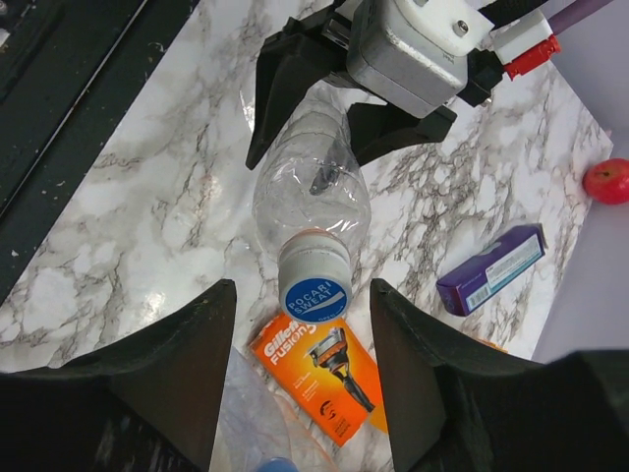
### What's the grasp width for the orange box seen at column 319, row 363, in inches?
3.9

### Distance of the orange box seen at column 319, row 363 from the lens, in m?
0.444

